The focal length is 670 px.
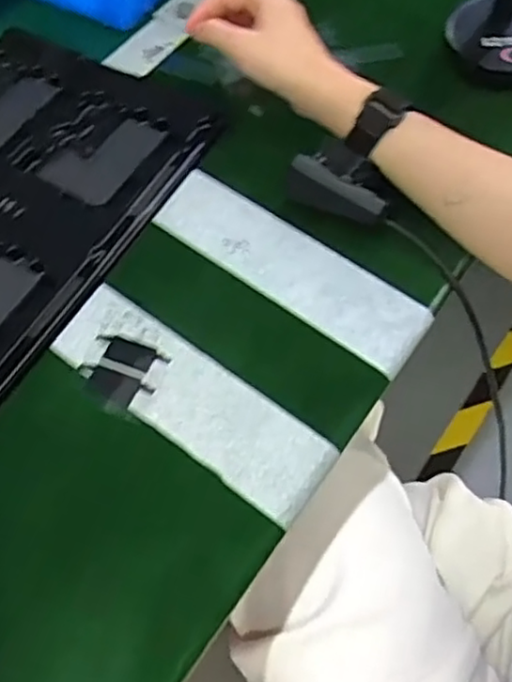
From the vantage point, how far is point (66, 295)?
0.439 m

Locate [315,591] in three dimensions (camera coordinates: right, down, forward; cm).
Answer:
(4.2, 17.3, 48.6)

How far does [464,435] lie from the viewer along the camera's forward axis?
1.227 metres

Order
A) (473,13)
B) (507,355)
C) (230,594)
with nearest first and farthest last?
(230,594) < (473,13) < (507,355)

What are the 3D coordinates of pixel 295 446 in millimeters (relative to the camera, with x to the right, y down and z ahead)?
(23, 60, 391)

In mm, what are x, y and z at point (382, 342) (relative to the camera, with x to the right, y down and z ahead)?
(80, 0, 419)

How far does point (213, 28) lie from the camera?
1.489 ft

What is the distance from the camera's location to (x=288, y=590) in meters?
0.521

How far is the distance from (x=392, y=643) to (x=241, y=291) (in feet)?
0.847

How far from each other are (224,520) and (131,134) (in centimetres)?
28.6

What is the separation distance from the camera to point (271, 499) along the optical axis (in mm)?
380

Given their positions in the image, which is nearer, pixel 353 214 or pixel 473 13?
pixel 353 214

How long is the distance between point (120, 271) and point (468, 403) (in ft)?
3.107

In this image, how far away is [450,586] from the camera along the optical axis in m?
0.525

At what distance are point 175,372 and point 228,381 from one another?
0.112ft

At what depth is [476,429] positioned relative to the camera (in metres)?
1.215

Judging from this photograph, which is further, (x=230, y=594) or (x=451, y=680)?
(x=451, y=680)

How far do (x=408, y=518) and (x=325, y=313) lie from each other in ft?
0.672

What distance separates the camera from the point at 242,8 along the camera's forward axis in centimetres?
45.9

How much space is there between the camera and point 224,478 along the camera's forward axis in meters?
0.388

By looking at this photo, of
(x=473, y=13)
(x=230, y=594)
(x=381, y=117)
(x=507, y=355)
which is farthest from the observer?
(x=507, y=355)

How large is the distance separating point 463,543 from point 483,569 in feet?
0.078

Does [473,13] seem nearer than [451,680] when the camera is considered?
No
